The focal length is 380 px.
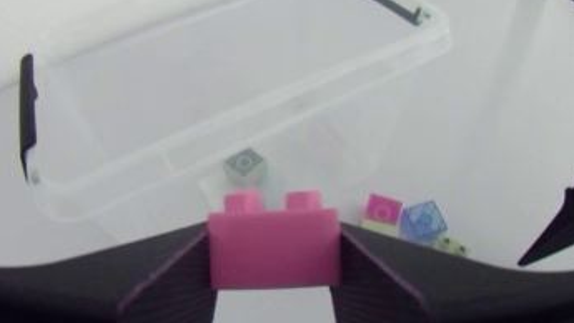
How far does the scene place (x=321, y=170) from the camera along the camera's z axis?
297 millimetres

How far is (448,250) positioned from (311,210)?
0.248 m

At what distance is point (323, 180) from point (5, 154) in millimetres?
406

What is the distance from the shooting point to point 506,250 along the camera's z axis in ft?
1.017

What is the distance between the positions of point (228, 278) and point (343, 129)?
0.182 meters

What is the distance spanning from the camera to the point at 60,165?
196mm

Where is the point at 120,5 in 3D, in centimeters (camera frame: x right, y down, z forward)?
(-13.7, -12.6, 26.9)

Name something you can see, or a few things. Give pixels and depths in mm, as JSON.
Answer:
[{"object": "magenta duplo brick", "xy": [275, 237], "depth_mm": 93}, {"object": "empty container", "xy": [232, 82], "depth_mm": 384}]

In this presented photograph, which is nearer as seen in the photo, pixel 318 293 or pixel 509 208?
pixel 318 293

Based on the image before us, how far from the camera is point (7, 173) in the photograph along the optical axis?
0.375m

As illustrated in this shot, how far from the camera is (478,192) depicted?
35.3cm

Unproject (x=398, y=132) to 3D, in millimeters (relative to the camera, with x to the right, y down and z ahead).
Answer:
(124, -31, 406)

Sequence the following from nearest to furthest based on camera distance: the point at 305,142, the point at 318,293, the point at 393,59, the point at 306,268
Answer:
the point at 306,268 < the point at 393,59 < the point at 305,142 < the point at 318,293

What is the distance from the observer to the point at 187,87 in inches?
14.05

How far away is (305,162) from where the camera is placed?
0.267 m

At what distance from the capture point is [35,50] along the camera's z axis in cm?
22.8

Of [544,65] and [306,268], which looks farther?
[544,65]

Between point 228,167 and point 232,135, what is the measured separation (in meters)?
0.041
